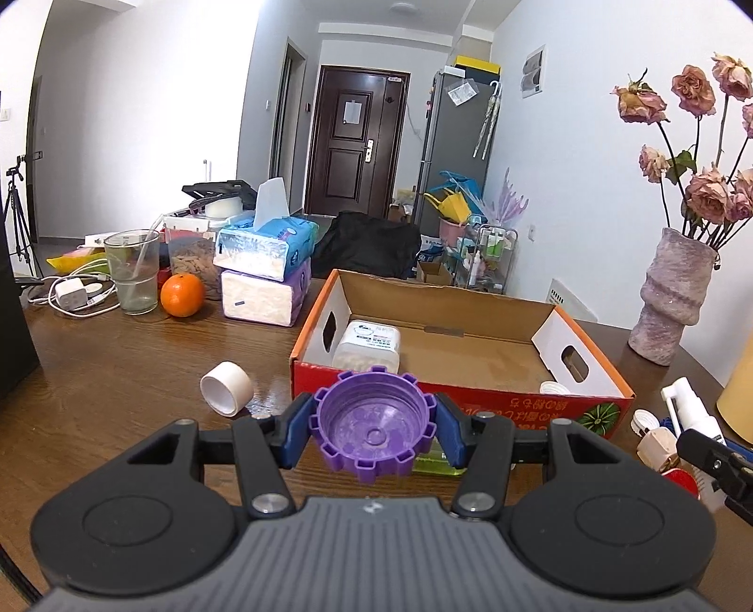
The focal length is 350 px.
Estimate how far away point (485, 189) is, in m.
2.731
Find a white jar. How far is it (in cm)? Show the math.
Position in the image: (370, 346)
Edges: (339, 344), (399, 350)
Span in the image = sqrt((399 - 339)**2 + (350 - 344)**2) = 60 px
Physical span ~ 6.1 cm
Distance from the camera = focal length * physical span / span in the image = 350 * 6.1 / 60 = 35.6 cm
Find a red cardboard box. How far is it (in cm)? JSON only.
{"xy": [471, 400], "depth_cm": 26.9}
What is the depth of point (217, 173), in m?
2.369
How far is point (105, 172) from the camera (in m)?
2.333
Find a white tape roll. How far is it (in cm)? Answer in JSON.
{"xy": [227, 387], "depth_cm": 26.9}
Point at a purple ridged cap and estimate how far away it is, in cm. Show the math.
Position in the image: (372, 424)
Edges: (312, 434), (435, 414)
Span in the image = sqrt((435 - 312)**2 + (434 - 414)**2) = 125 px
Physical span ~ 4.7 cm
Distance from the camera = focal length * physical span / span in the image = 350 * 4.7 / 125 = 13.2 cm
